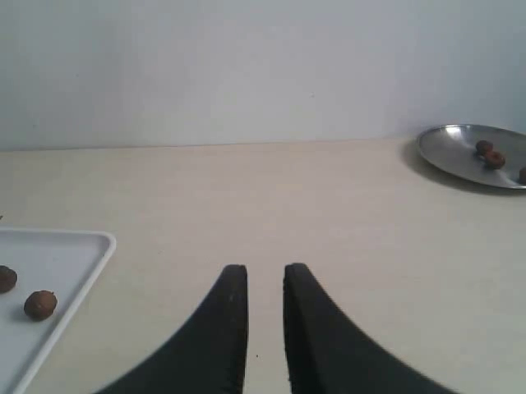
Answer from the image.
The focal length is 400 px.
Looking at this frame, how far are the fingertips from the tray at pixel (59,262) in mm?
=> 379 mm
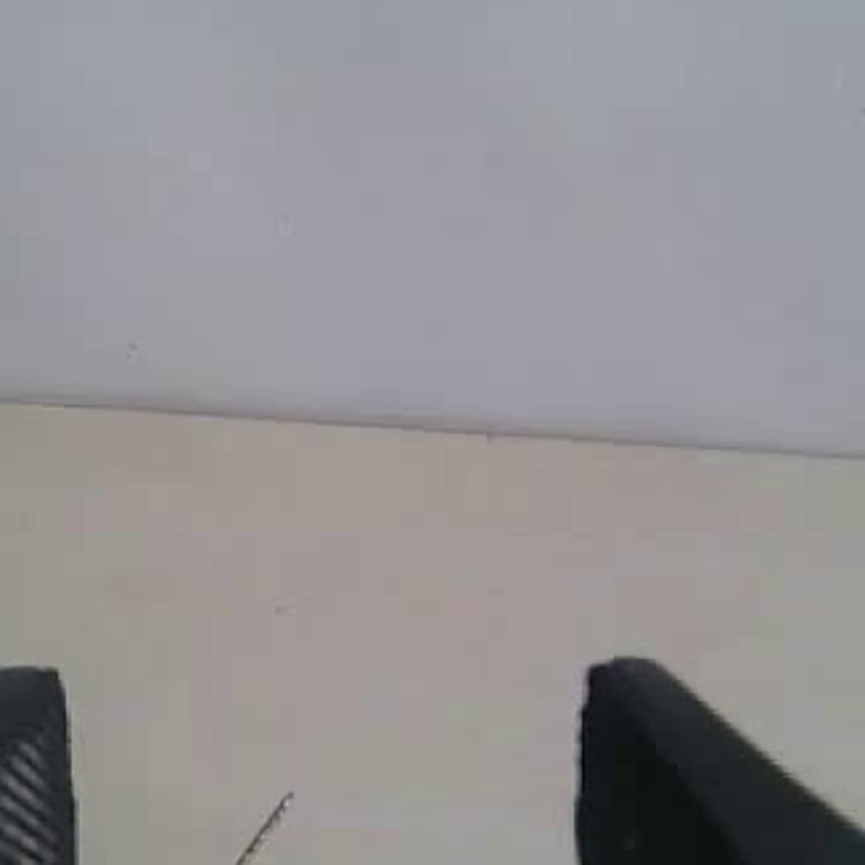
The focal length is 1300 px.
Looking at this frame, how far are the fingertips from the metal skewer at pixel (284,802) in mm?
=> 376 mm
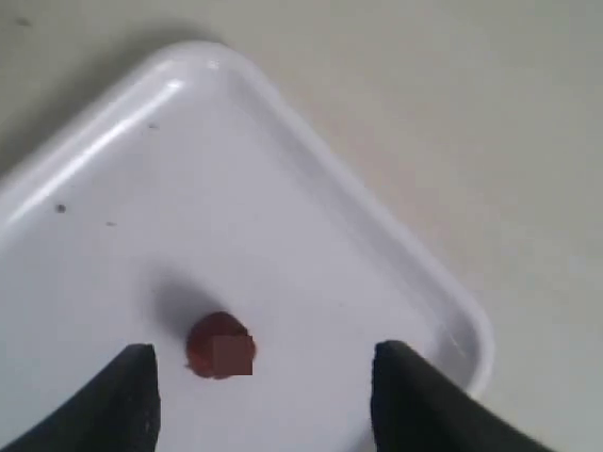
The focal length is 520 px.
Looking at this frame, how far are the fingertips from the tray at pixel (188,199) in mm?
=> 116 mm
